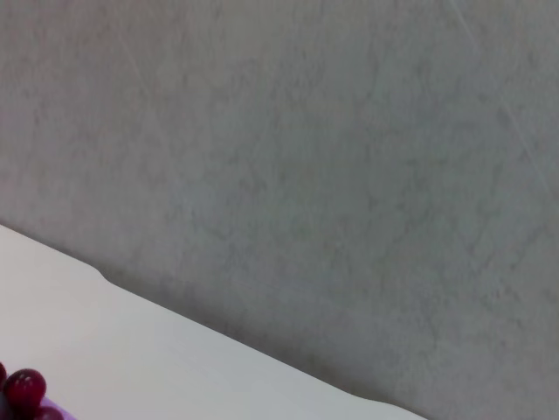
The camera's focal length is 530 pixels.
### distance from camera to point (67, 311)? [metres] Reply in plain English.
The z-distance from the camera to point (67, 311) is 0.538 m.

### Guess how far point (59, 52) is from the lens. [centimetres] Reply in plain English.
From the viewpoint of this photo, point (59, 52) is 68.7 cm away.

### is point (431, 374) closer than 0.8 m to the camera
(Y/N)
Y

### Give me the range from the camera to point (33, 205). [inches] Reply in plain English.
Seen from the camera, point (33, 205) lies at a depth of 28.5 in.

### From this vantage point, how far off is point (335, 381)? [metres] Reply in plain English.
Point (335, 381) appears at a camera distance of 0.586 m.

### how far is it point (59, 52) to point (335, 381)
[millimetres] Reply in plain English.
From point (59, 52) to point (335, 381) it is 532 mm.

